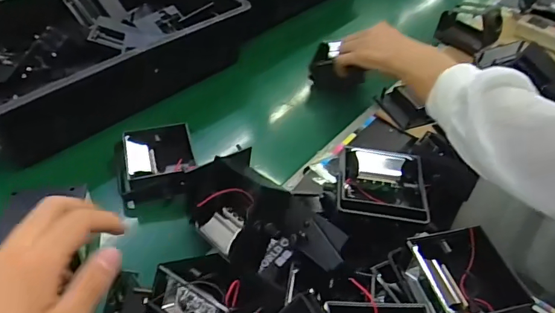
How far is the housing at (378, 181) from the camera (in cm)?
49.1
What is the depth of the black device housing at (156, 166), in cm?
56.3
